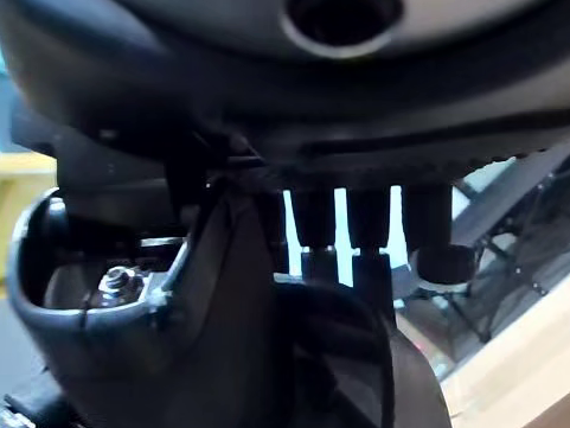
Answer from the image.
Operator: Which is farther away in this picture, point x=139, y=204 or point x=365, y=195?
Robot: point x=365, y=195
Operator: What's the distance from my viewpoint to point x=162, y=48? (in metres) Leave out the unit.
Robot: 0.050
Operator: I need to know if point x=383, y=407 is closer than 0.15 m to the camera. (Y/N)
Robot: Y
Operator: Estimate the camera's range to point x=101, y=177. (in metres) Leave out the unit.
Robot: 0.065
Operator: What depth does the camera see point x=155, y=230 at? (in metres) Leave out the unit.
Robot: 0.070
Operator: Roughly how far is point x=139, y=204 from point x=101, y=177 in the actual scene? (in metres) Leave out the unit.
Robot: 0.007
